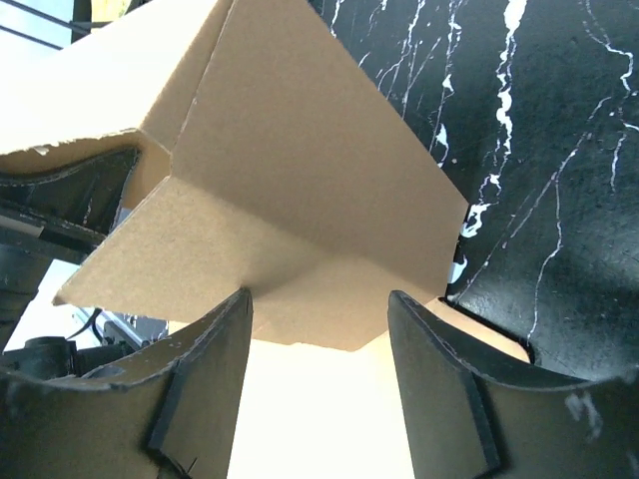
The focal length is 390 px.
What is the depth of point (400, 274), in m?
0.196
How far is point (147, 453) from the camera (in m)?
0.064
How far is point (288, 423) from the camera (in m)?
0.330
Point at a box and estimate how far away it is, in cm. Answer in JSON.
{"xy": [283, 184], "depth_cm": 12.3}
